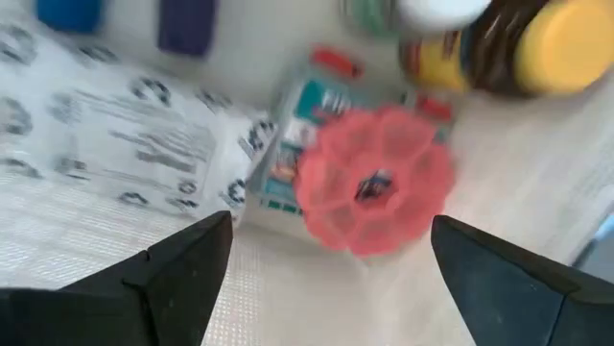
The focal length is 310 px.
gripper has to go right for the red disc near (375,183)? Yes
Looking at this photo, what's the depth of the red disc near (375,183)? Estimated at 241 mm.
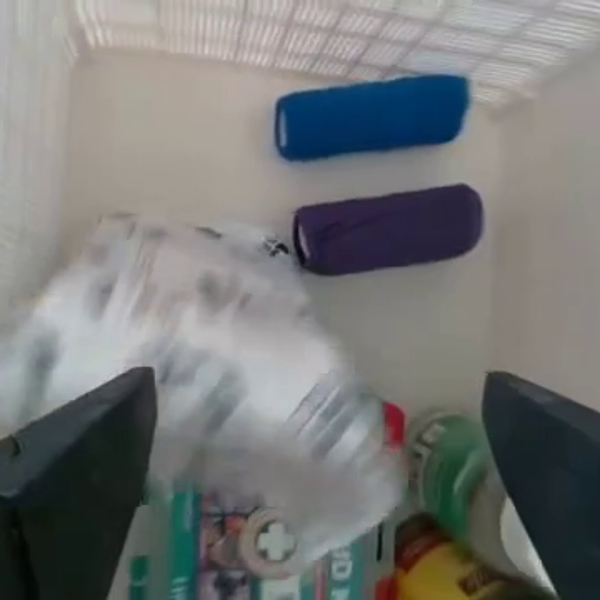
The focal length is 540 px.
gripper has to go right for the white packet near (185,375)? No
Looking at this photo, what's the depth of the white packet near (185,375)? Estimated at 175 mm.
